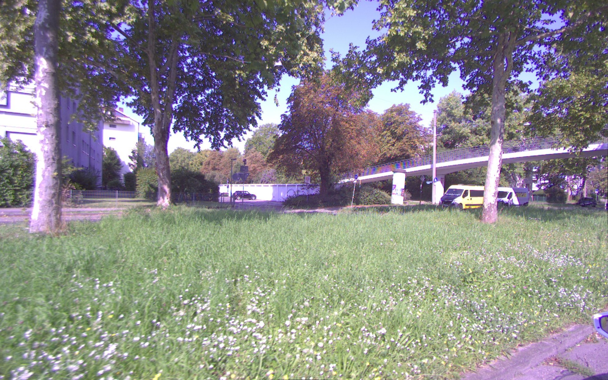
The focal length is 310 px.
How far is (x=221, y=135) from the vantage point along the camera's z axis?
25416mm

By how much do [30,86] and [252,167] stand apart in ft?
241

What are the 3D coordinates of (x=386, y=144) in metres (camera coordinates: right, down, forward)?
(12.98, -7.41, 50.67)

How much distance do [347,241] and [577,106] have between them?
62.7 ft

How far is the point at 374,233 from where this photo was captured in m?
6.40

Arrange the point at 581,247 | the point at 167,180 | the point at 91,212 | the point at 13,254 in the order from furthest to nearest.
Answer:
1. the point at 167,180
2. the point at 91,212
3. the point at 581,247
4. the point at 13,254

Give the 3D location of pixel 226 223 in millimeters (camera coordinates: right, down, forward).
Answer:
(-1833, 692, 7181)

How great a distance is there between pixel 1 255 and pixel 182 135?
2091 cm

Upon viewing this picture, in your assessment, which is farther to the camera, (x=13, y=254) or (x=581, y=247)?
(x=581, y=247)

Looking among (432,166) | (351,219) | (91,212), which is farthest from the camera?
(432,166)

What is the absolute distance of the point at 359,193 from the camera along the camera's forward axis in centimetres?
3257

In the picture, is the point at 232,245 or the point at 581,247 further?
the point at 581,247

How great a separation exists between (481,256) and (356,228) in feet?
9.46

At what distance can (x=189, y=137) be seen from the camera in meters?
22.8

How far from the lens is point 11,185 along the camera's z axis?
18.5m

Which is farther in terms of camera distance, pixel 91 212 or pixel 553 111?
pixel 553 111

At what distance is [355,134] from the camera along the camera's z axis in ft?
99.2

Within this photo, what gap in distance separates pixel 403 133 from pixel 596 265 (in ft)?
153

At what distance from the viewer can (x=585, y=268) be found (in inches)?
193

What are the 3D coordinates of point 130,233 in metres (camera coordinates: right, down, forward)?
(-3.26, 0.73, 5.80)

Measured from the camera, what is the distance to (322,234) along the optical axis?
6.25 meters

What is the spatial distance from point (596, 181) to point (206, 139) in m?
96.6

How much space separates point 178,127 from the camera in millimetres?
23382
